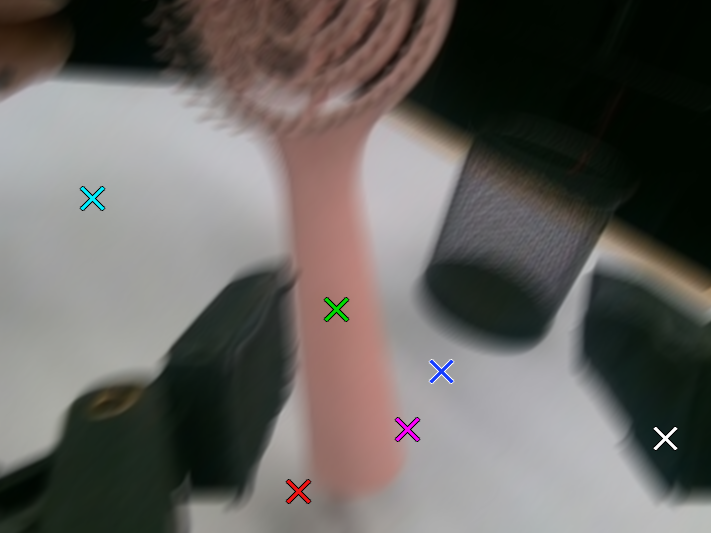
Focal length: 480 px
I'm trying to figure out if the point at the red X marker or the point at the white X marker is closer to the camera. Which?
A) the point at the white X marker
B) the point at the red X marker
A
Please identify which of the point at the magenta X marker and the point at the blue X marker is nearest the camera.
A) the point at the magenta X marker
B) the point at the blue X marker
A
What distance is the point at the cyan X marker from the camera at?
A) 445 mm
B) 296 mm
B
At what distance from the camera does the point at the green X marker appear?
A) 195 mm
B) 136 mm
B
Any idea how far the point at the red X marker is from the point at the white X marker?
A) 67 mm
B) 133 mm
B
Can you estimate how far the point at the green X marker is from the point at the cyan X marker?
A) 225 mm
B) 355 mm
A
